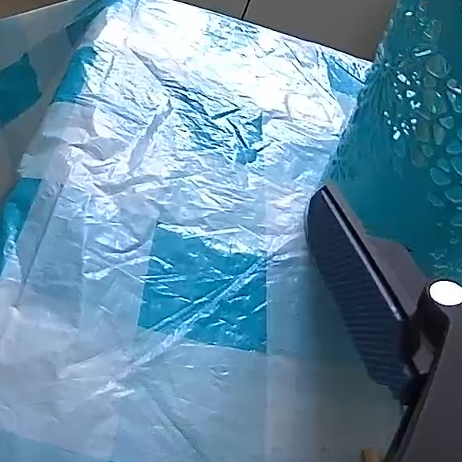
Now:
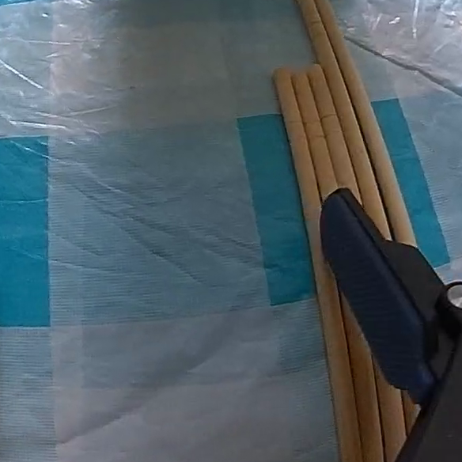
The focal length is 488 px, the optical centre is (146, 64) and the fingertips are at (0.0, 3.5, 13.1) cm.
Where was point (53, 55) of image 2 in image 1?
[266, 410]
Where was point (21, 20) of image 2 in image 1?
[238, 368]
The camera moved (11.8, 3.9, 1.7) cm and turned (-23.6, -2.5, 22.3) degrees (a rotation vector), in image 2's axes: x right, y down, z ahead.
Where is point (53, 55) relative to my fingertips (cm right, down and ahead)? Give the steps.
Same point in image 1: (266, 410)
Lens distortion: too large to triangulate
Depth by eye: about 16.0 cm
Right of the camera = (x - centre x) * depth / focal length = (53 - 146) * 16.0 / 488 = -3.0 cm
Down from the camera = (y - centre y) * depth / focal length = (55 - 64) * 16.0 / 488 = -0.3 cm
From the fingertips = (right, down, depth) - fingertips = (-3.0, -0.3, 16.0) - (0.0, 3.5, 13.1) = (-3.0, -3.8, 2.9) cm
Would the fingertips close on that exact spot? no
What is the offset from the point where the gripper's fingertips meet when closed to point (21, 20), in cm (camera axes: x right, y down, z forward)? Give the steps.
Same point in image 1: (238, 368)
Lens distortion: too large to triangulate
Depth by eye: about 17.0 cm
Right of the camera: about -4.5 cm
Down from the camera: about -1.6 cm
From the fingertips = (right, down, depth) - fingertips = (-4.5, -1.6, 17.0) - (0.0, 3.5, 13.1) = (-4.5, -5.1, 3.9) cm
Would the fingertips close on that exact spot? no
